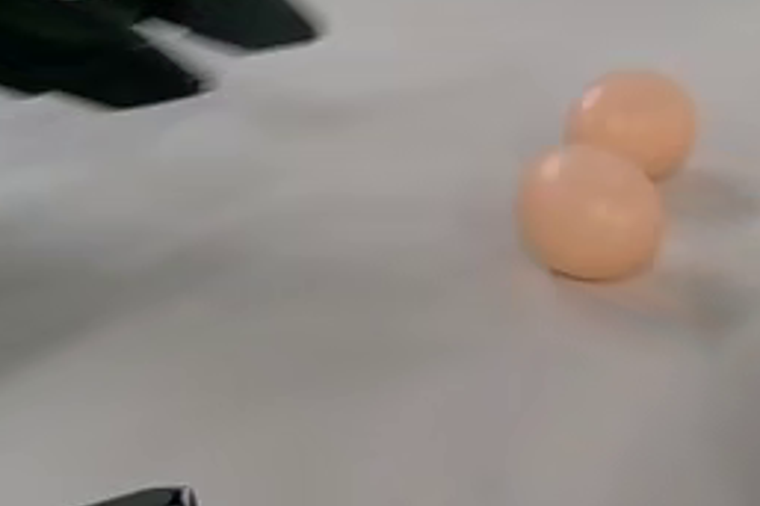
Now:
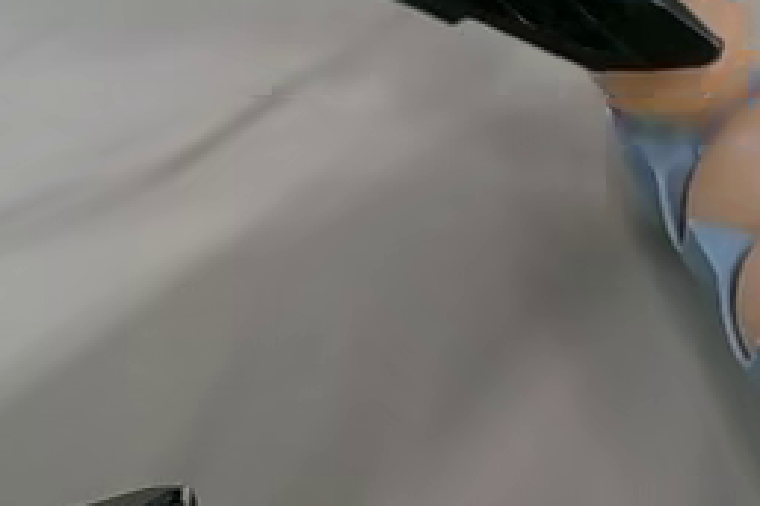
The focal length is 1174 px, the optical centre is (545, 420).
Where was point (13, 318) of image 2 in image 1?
[220, 437]
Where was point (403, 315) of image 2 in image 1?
[588, 463]
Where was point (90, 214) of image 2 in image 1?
[299, 339]
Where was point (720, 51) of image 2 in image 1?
moved
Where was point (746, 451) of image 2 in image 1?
out of view
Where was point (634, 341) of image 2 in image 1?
out of view
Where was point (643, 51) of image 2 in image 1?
moved
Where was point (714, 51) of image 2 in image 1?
moved
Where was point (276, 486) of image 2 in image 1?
out of view
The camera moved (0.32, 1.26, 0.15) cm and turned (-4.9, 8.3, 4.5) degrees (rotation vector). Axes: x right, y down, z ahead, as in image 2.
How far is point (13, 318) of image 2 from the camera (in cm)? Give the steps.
Same point in image 1: (220, 437)
Lens distortion: small
Corrected for the turn = (220, 437) rotated by (4.9, -8.3, -4.5) degrees = (26, 368)
Disparity in y = 368 - 318 = 50 px
Pixels from centre = 368 - 420 = -52 px
Depth = (focal length · move down - pixels from centre · move ahead) / disparity = (1174 · 1.26 - (-52) · 0.15) / 50 = (1479.24 - (-7.8)) / 50 = 1487.04 / 50 = 29.7 cm
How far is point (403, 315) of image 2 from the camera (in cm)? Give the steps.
Same point in image 1: (588, 463)
Lens distortion: small
Corrected for the turn = (588, 463) rotated by (4.9, -8.3, -4.5) degrees = (417, 366)
Disparity in y = 366 - 315 = 51 px
Pixels from centre = 366 - 420 = -54 px
Depth = (focal length · move down - pixels from centre · move ahead) / disparity = (1174 · 1.26 - (-54) · 0.15) / 51 = (1479.24 - (-8.1)) / 51 = 1487.34 / 51 = 29.2 cm
